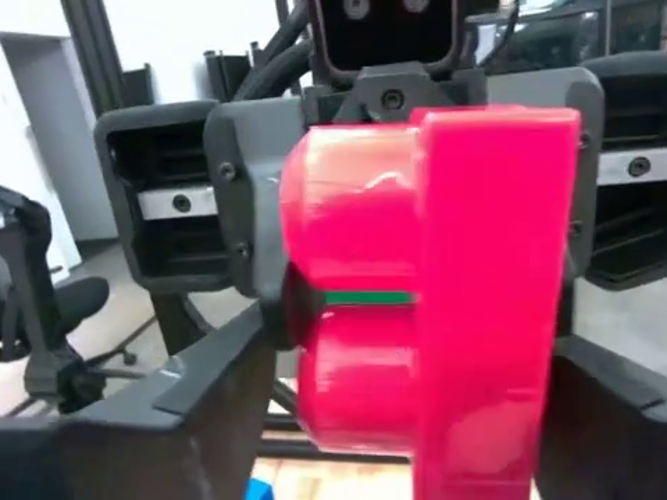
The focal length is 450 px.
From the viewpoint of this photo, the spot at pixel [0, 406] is 2401 millimetres away.
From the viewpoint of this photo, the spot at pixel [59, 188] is 4418 millimetres away.
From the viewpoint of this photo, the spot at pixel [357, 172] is 66 millimetres away.
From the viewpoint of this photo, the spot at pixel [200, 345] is 79 millimetres away.
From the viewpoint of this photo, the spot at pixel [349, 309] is 81 millimetres away.
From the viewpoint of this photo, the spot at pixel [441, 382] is 67 millimetres away.
